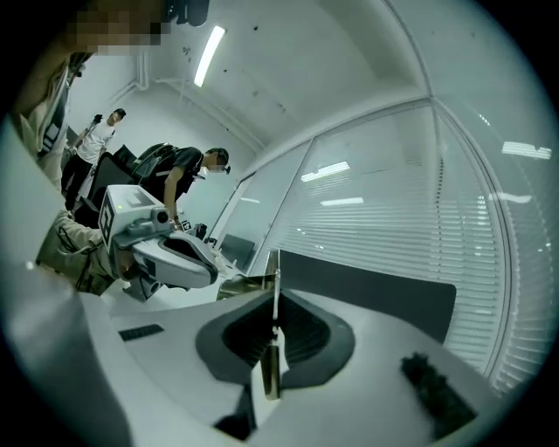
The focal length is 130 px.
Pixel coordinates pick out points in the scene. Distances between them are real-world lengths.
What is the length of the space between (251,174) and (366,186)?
1927 millimetres

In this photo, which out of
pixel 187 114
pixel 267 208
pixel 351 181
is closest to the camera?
pixel 351 181

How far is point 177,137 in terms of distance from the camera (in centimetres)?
175.6

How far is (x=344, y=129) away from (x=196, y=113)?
105.55 inches

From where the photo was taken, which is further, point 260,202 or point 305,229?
point 260,202

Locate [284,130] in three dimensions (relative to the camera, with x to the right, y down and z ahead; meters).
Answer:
(0.069, -1.627, 2.071)

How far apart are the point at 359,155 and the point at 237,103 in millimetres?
2397

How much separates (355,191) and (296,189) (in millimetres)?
478

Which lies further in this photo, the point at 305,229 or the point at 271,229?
the point at 271,229

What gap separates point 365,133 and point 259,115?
197.9 cm

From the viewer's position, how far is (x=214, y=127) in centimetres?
210.6

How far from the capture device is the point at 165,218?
0.157m

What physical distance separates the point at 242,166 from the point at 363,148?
2367 millimetres

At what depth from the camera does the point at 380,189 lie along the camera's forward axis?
1.711 ft

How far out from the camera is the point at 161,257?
11.1 centimetres

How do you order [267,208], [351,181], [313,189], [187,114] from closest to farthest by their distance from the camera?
[351,181], [313,189], [267,208], [187,114]

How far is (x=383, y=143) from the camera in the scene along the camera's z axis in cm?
60.4

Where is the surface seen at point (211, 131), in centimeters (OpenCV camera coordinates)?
(-132.5, -175.3, 208.8)

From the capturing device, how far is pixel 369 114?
2.495ft

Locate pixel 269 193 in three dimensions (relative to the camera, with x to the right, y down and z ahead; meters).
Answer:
(-0.108, -0.283, 1.282)

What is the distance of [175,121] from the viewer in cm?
166.7

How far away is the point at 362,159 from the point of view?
0.676m

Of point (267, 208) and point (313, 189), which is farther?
point (267, 208)
